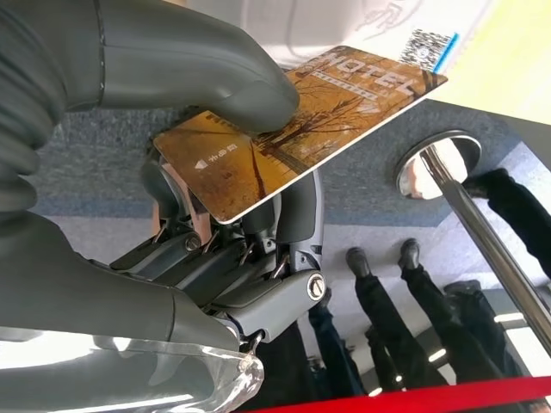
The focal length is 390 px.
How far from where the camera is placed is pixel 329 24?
0.647ft

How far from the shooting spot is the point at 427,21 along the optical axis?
0.214 m

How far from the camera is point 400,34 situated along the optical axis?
0.214m

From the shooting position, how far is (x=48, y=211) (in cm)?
126.5

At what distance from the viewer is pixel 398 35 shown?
0.214 metres

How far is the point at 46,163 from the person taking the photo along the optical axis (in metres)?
1.129

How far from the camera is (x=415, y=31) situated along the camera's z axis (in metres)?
0.215

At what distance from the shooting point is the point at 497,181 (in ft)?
5.281
